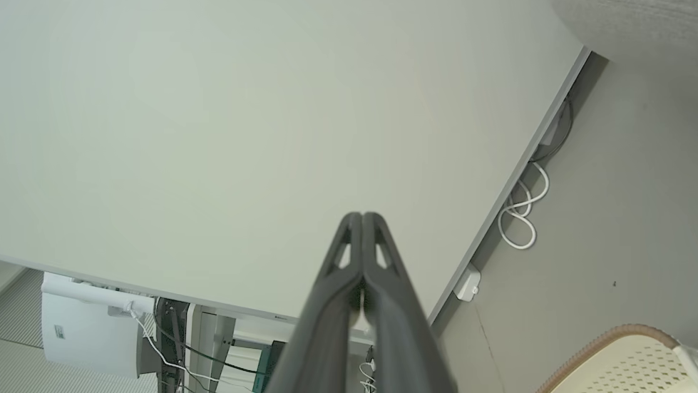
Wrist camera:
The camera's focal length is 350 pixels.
the spot at pixel column 321, row 104 observed depth: 69 centimeters
the spot at pixel column 142, row 301 camera depth: 106 centimeters
sensor-to-spot at pixel column 212, row 306 distance: 96 centimeters
the spot at pixel column 190, row 289 depth (from camera): 93 centimeters
